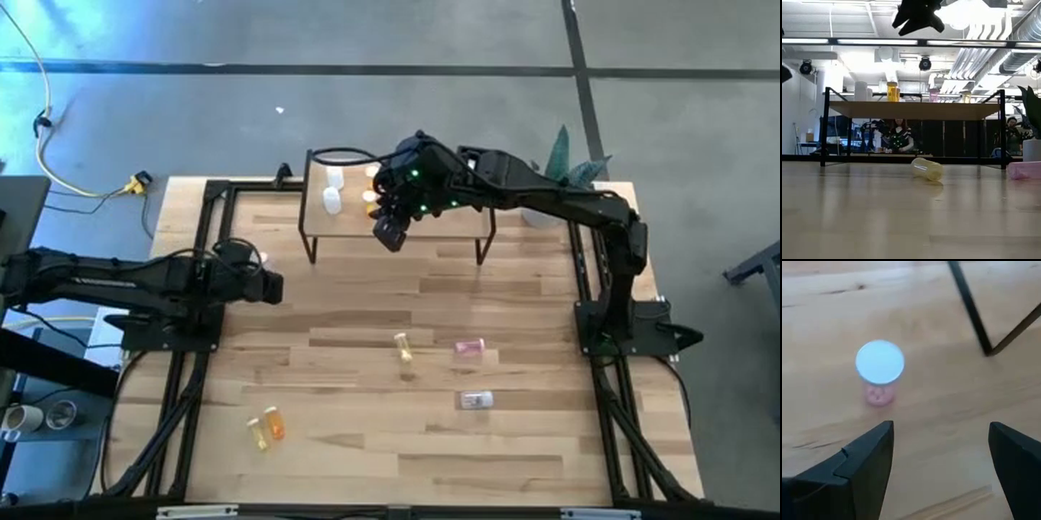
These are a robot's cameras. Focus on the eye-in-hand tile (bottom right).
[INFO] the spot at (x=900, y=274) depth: 0.232 meters
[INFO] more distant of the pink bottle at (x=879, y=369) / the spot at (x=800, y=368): the spot at (x=800, y=368)
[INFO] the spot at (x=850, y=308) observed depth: 0.213 meters
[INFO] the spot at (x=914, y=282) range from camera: 0.232 meters
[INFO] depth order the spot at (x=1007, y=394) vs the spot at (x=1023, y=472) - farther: the spot at (x=1007, y=394)
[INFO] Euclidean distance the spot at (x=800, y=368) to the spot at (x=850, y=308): 0.069 meters
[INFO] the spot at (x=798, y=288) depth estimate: 0.212 meters
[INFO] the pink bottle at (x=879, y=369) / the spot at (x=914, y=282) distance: 0.145 meters
